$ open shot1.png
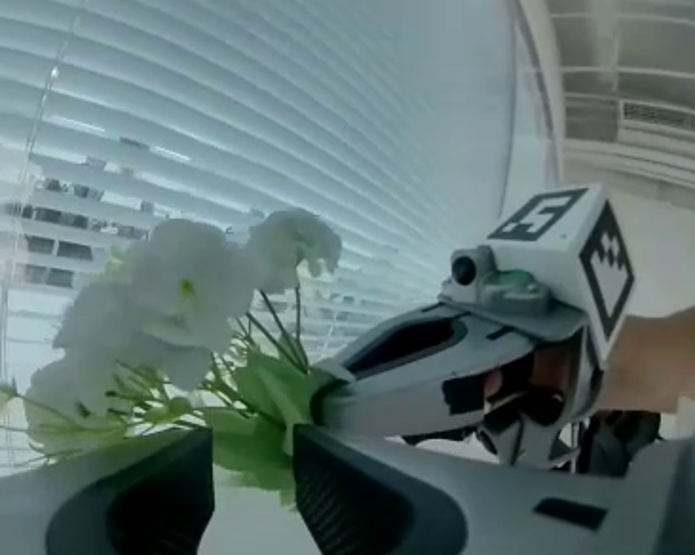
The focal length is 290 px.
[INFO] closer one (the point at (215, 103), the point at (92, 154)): point at (92, 154)
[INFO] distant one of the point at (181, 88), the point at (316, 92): point at (316, 92)
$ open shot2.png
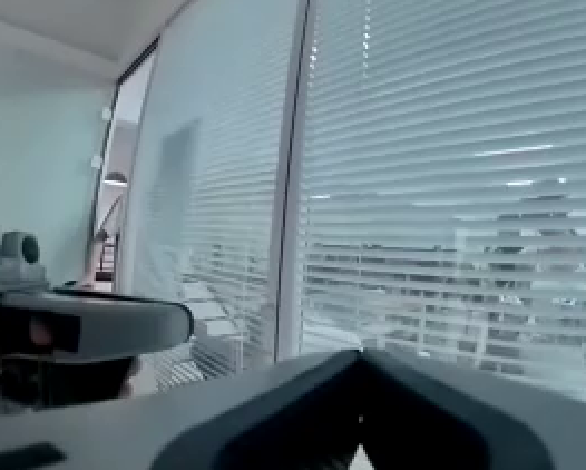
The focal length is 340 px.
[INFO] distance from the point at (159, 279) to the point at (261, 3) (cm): 95.4
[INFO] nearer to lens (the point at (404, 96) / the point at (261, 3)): point at (404, 96)
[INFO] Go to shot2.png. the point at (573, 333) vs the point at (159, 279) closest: point at (573, 333)
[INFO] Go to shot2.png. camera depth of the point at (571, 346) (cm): 32.0
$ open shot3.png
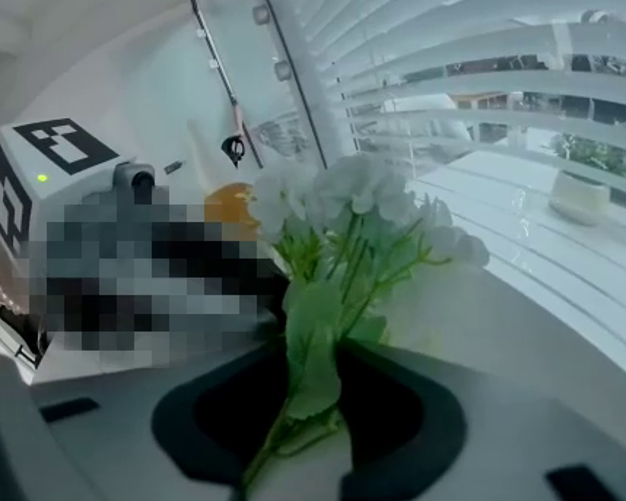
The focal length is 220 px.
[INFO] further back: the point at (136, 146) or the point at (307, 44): point at (136, 146)
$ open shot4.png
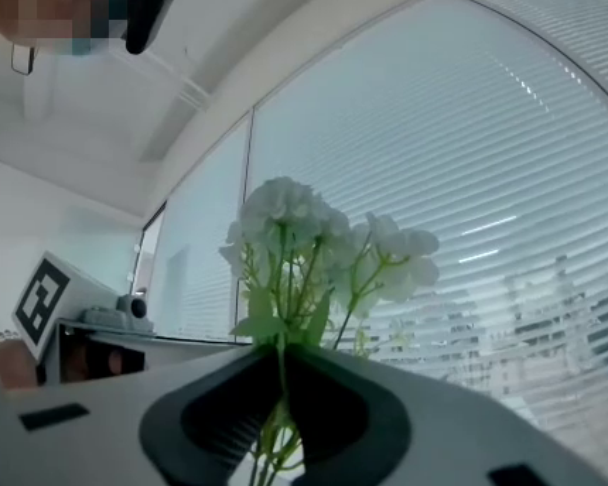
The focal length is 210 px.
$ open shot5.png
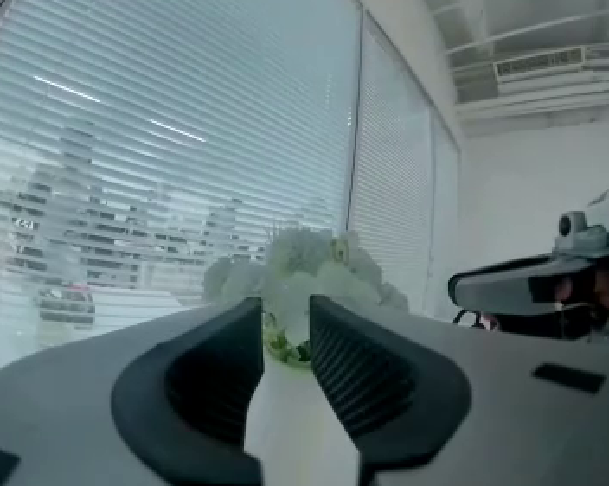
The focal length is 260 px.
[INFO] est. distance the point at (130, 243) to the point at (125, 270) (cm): 5.6
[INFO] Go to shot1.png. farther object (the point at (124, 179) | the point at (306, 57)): point at (306, 57)
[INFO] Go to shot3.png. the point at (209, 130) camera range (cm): 179.9
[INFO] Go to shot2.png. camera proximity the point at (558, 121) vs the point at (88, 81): point at (558, 121)
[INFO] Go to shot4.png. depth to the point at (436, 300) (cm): 34.4
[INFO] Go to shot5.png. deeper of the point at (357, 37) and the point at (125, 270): point at (357, 37)
